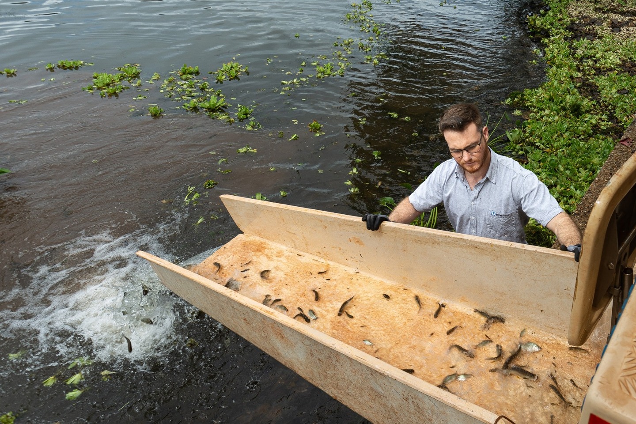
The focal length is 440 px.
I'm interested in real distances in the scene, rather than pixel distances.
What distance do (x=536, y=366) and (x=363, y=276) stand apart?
178 cm

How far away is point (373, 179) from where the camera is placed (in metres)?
6.79

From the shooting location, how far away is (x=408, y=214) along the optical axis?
411 cm

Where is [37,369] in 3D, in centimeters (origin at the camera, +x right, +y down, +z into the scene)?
(-277, 156, 430)

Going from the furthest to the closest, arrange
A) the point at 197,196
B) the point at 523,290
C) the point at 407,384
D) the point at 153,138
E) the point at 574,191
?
the point at 153,138 > the point at 197,196 > the point at 574,191 > the point at 523,290 > the point at 407,384

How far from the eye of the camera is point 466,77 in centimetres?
1010

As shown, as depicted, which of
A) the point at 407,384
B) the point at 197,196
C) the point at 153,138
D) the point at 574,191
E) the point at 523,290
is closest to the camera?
the point at 407,384

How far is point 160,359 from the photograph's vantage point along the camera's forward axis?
4.32m

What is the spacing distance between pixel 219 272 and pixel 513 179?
3128 mm

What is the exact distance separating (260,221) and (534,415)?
330 centimetres

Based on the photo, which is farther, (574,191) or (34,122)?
(34,122)

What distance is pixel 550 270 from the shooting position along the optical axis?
10.6 feet

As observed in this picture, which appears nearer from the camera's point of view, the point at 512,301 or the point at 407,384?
the point at 407,384

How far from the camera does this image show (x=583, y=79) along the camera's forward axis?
901 cm

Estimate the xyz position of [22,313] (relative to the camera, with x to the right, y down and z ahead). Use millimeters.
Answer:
(-3345, 1152, 4938)

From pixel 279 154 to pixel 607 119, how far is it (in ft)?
18.1

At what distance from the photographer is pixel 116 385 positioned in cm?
409

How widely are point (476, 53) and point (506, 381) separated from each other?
1025 cm

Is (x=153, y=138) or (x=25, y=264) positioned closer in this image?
(x=25, y=264)

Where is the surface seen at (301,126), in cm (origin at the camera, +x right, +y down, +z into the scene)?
(-32, -169, 861)

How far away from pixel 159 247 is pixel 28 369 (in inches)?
79.7

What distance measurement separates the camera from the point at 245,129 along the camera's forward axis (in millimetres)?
8625

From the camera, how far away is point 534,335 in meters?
3.61
